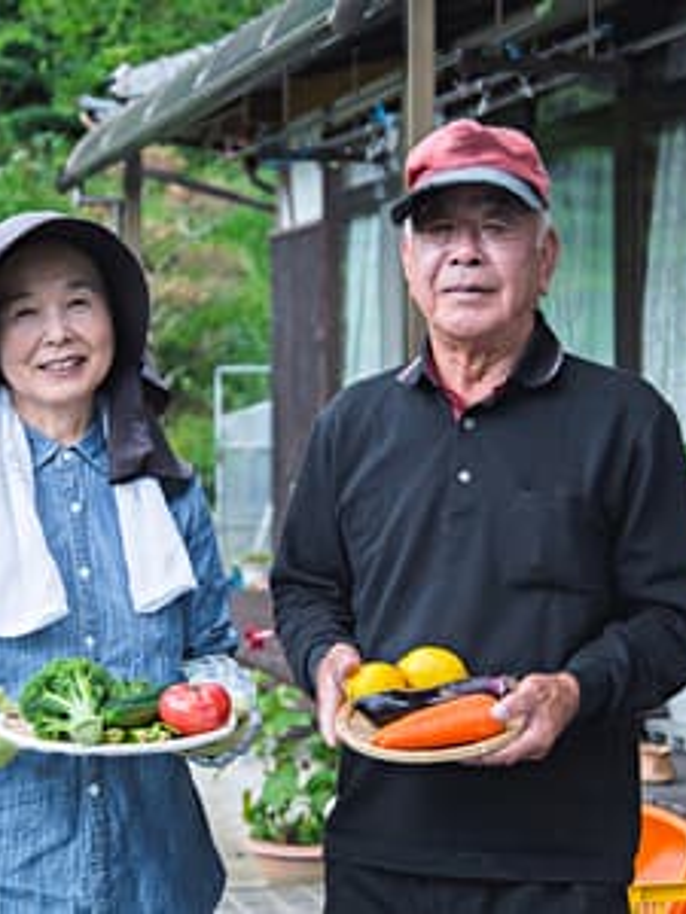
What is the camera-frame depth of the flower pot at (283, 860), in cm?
632.0
